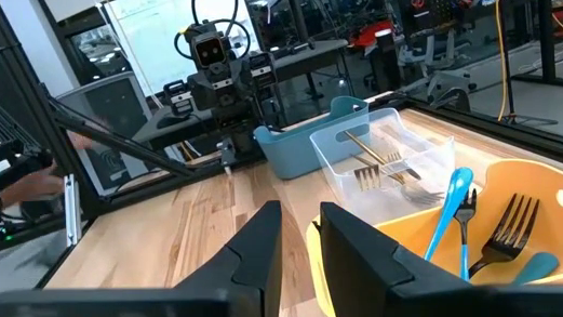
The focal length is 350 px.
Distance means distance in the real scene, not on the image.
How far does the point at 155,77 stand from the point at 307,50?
252.2 cm

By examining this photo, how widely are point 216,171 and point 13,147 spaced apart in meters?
0.489

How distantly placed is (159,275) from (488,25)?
3.820 m

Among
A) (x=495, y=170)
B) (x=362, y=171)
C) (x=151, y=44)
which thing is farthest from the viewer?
(x=151, y=44)

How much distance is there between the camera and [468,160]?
19.45 inches

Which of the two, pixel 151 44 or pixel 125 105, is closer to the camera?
pixel 125 105

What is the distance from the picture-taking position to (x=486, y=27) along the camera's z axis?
3.315 m

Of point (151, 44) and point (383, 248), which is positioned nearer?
point (383, 248)

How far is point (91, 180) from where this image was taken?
74.3 centimetres

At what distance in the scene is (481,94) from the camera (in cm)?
307.2

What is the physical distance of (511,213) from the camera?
31.1 cm

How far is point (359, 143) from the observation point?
551 millimetres

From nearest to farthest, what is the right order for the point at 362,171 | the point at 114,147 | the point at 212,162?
the point at 362,171
the point at 114,147
the point at 212,162

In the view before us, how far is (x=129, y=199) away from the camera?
75.7cm

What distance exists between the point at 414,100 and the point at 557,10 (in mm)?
3563

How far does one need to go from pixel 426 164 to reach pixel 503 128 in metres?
0.215

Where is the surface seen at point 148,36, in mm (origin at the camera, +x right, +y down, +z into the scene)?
(-1234, -1134, 3184)

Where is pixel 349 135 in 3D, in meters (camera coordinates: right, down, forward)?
(0.109, -0.037, 0.566)

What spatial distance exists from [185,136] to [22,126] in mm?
2247

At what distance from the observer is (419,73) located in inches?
140.75

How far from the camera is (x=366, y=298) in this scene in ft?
0.225

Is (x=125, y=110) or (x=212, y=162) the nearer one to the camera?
(x=212, y=162)

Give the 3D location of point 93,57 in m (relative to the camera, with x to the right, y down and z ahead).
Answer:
(-1.862, -0.995, 3.377)
